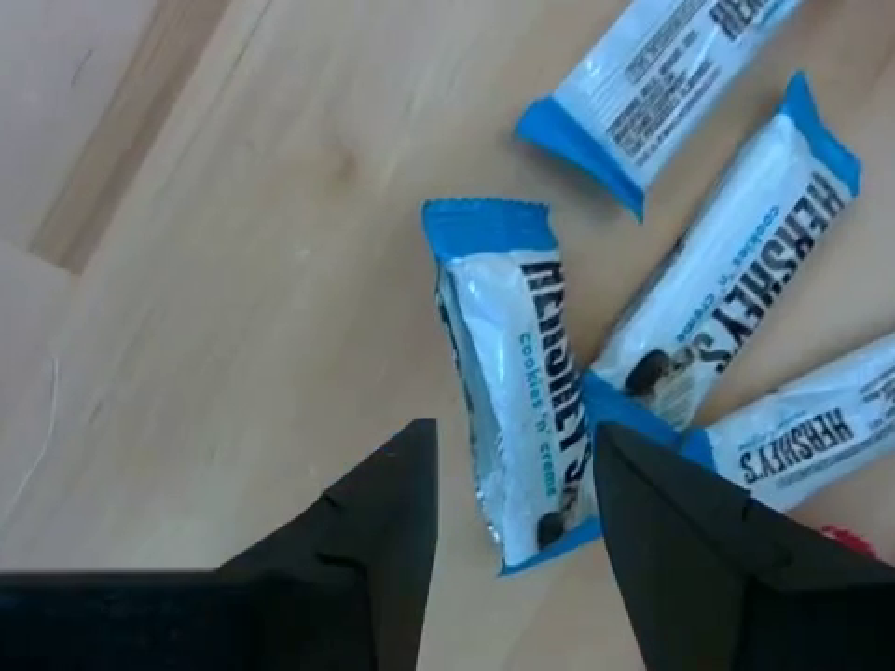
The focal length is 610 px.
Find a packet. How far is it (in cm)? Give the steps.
Pixel: (787, 187)
Opposite edges: (635, 398), (828, 130)
Apparent size = √((828 − 635)² + (398 − 130)²) = 330 px
Actual size ≈ 7.8 cm
Depth = focal length × actual size / apparent size = 610 × 7.8 / 330 = 14.4 cm
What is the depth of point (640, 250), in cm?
14.3
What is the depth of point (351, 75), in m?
0.124
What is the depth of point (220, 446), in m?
0.133
